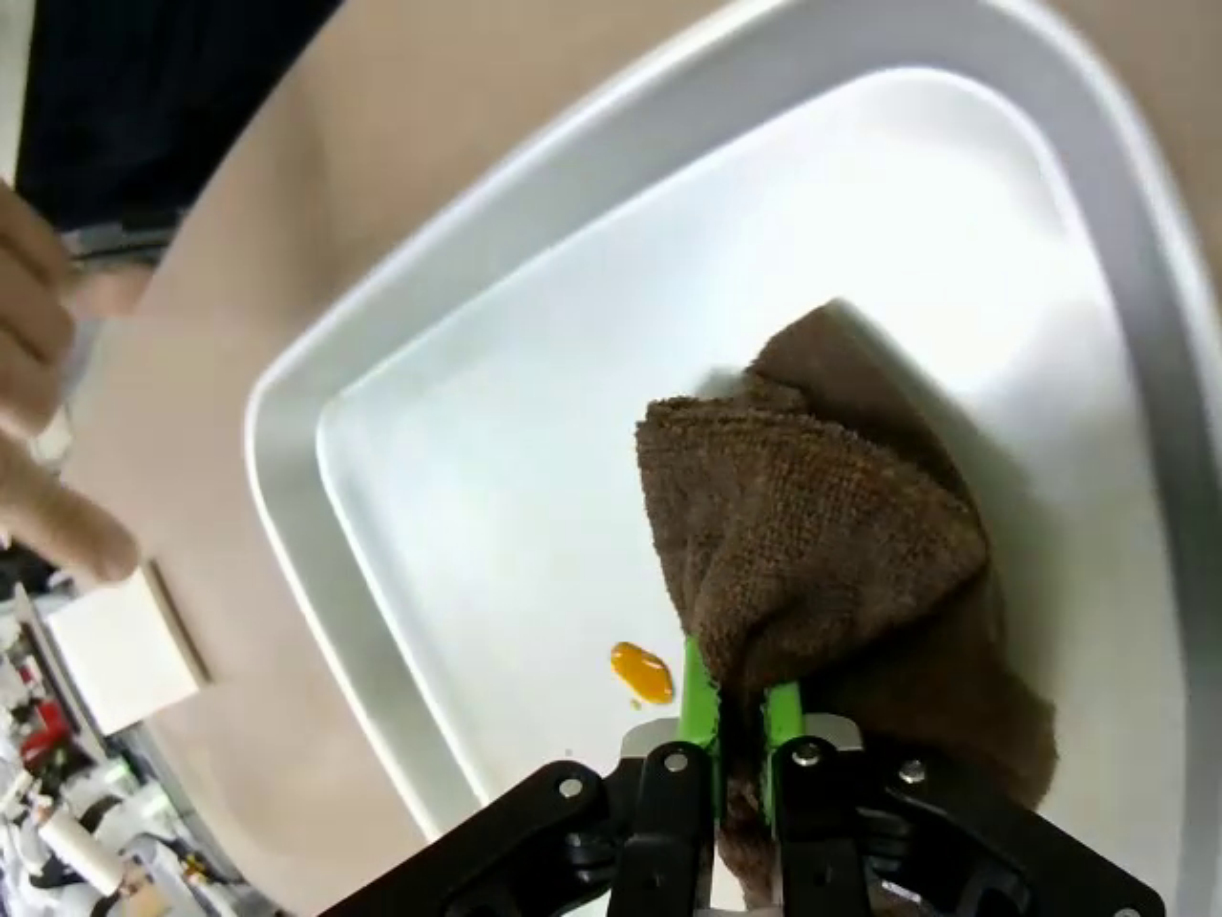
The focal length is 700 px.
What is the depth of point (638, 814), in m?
0.089
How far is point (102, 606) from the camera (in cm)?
43.7
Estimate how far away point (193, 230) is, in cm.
27.3
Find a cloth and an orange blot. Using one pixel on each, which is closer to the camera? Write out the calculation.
Cloth: pixel (821, 537), depth ≈ 11.5 cm
Orange blot: pixel (644, 669), depth ≈ 19.9 cm
Comparison: 11.5 < 19.9
Answer: cloth
